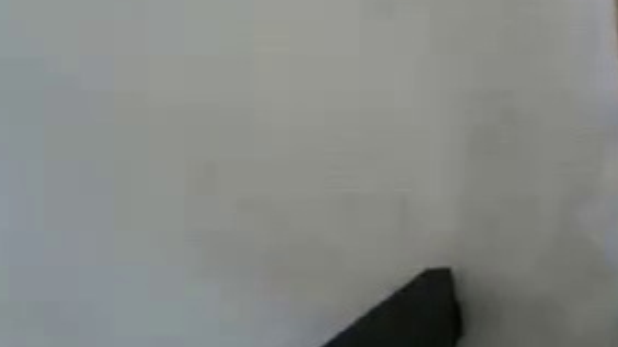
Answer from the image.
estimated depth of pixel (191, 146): 12 centimeters
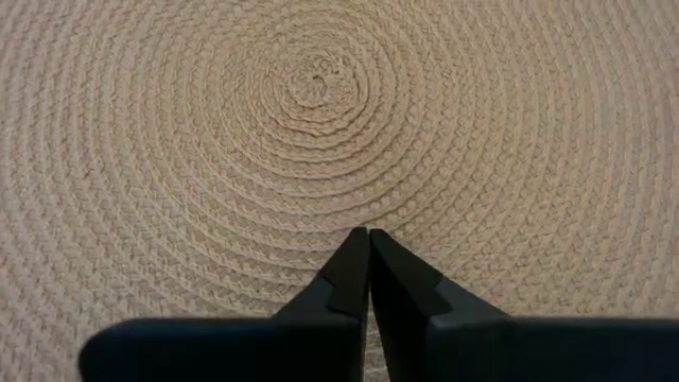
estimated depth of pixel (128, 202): 13 centimeters
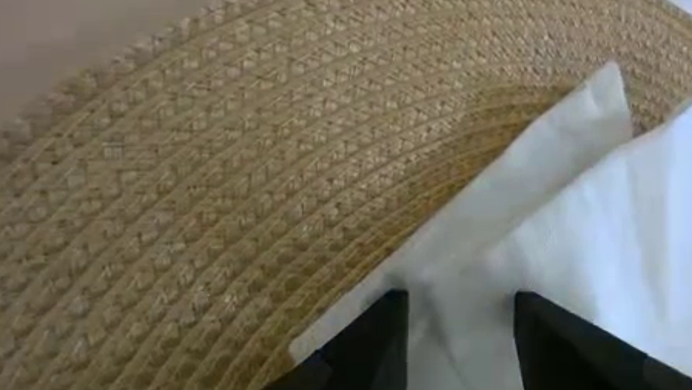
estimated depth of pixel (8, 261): 9 centimeters
